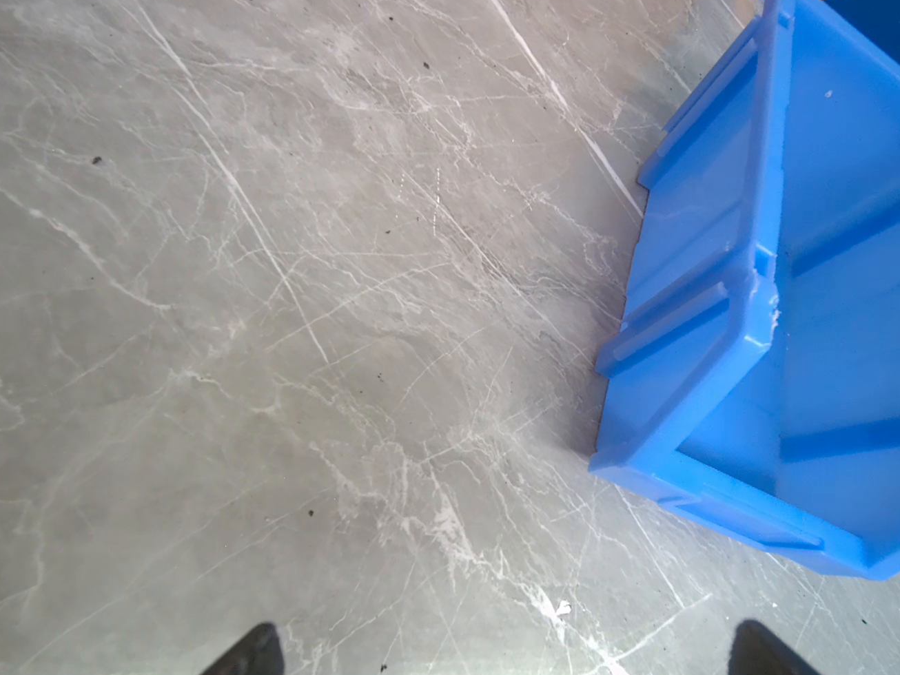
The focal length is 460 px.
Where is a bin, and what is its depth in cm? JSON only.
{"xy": [813, 419], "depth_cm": 28.2}
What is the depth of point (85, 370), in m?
0.181
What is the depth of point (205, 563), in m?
0.180
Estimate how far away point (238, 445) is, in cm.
19.4
